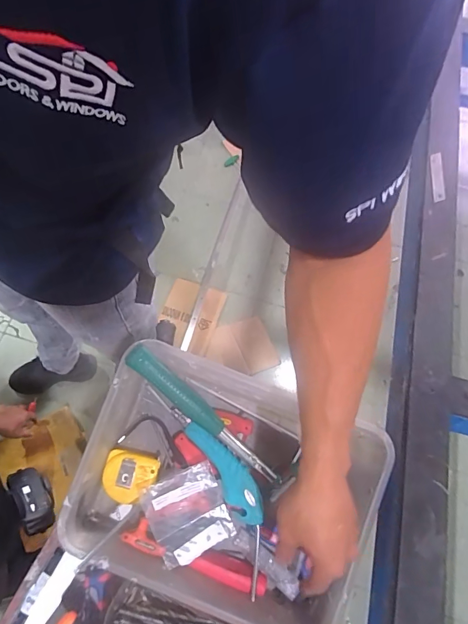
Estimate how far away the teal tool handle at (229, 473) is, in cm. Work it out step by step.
Edges: (192, 422), (252, 526)
True size ≈ 15.5 cm
Apparent size = sqrt((252 - 192)^2 + (526 - 422)^2) = 120 px
Focal length ≈ 400 px
Distance from the camera = focal length * true size / apparent size = 400 * 15.5 / 120 = 51.7 cm
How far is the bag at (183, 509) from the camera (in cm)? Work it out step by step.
Edges: (164, 479), (201, 555)
True size ≈ 10.7 cm
Apparent size = sqrt((201 - 164)^2 + (555 - 479)^2) = 85 px
Distance from the camera = focal length * true size / apparent size = 400 * 10.7 / 85 = 50.4 cm
